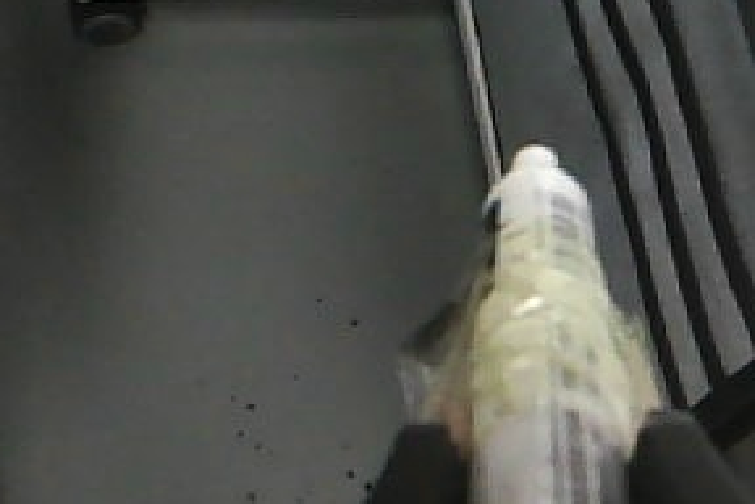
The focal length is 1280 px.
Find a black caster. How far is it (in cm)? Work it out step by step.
Pixel: (106, 22)
Opposite edges: (72, 23), (142, 23)
Apparent span = 142 − 72 = 70 px
True span ≈ 6.2 cm
Depth = focal length × true span / apparent span = 1280 × 6.2 / 70 = 113.4 cm
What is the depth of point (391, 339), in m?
1.14
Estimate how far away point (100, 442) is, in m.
1.04
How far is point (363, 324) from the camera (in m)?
1.14
